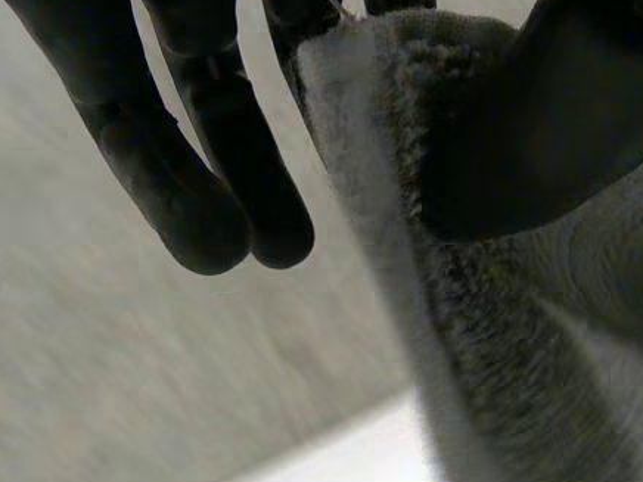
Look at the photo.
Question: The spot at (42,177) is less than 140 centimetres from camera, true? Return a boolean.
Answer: true

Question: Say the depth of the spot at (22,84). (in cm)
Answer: 63.4 centimetres.

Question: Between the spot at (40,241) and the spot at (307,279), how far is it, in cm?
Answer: approx 28.6 centimetres

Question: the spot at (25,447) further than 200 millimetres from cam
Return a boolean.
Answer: true

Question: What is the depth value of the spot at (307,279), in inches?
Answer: Depth: 27.3 inches.

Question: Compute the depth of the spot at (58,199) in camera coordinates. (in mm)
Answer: 637 millimetres, roughly.

